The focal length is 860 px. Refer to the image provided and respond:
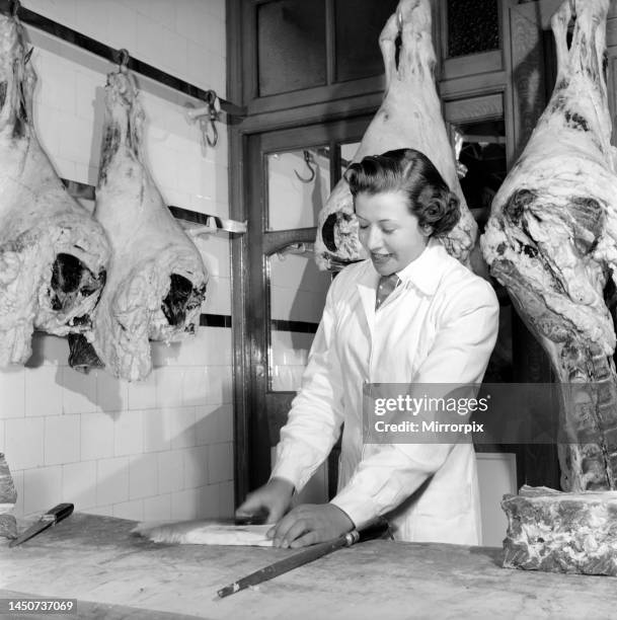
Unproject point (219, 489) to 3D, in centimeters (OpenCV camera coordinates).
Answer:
(-43, 87, 414)

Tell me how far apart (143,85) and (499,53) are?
5.06 ft

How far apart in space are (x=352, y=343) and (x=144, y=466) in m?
1.54

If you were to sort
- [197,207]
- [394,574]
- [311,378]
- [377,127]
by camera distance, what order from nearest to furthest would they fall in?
[394,574], [311,378], [377,127], [197,207]

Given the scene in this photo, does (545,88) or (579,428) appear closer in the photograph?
(579,428)

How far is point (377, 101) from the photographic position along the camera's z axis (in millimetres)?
3891

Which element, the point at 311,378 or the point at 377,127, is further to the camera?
the point at 377,127

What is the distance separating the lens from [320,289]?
4.13m

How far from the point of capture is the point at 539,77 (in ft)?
11.2

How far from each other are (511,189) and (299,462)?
108 centimetres

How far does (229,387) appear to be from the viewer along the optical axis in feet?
13.9

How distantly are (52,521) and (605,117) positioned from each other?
85.5 inches

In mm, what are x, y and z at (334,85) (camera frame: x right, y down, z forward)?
(123, -1049, 4000)

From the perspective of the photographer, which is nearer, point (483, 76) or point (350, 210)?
point (350, 210)

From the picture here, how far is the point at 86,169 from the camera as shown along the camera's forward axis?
11.3 feet

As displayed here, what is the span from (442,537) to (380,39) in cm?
195

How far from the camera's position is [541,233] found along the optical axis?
262cm

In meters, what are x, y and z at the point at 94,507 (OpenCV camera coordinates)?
(-0.85, 0.79, 3.42)

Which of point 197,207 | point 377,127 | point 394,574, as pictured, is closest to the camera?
point 394,574

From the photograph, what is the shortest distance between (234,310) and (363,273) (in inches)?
66.6

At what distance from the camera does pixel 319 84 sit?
4.07 m

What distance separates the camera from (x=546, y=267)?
2.63m

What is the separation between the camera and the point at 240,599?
55.2 inches
